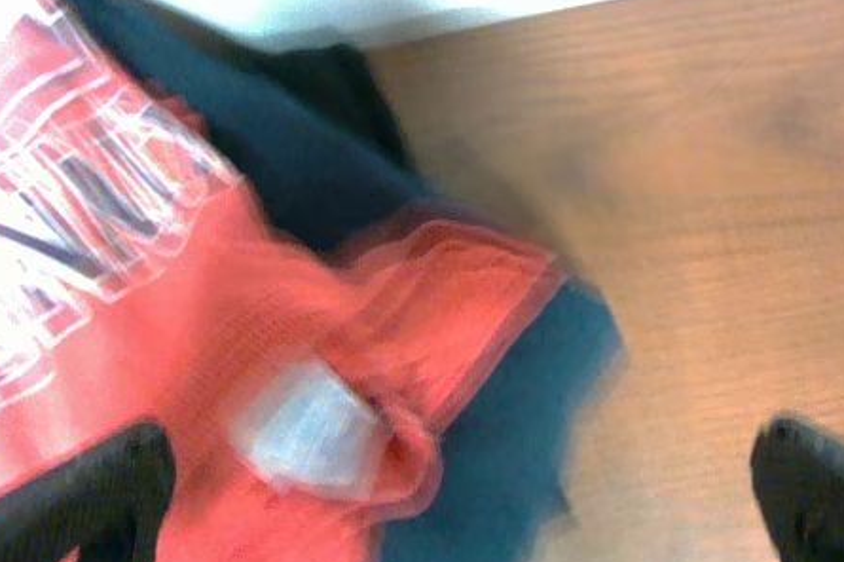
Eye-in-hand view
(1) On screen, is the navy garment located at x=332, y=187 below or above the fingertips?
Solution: Above.
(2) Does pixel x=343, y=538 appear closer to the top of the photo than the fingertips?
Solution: No.
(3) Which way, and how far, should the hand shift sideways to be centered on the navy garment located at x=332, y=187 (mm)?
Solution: 46 mm left.
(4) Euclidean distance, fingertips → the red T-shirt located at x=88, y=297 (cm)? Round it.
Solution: 14 cm.
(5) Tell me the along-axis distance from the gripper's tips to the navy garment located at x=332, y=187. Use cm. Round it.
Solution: 13 cm.
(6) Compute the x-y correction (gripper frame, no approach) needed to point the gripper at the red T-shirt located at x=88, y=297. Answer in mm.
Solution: 110 mm left, 24 mm down.
